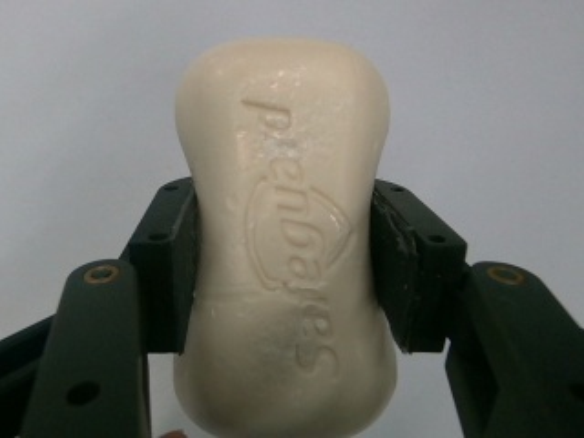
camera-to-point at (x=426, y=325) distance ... 0.08 m.
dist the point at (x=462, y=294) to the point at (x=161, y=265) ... 0.05 m.
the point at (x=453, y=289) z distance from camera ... 0.07 m.
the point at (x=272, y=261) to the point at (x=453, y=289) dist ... 0.03 m.
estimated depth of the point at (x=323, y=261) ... 0.08 m.
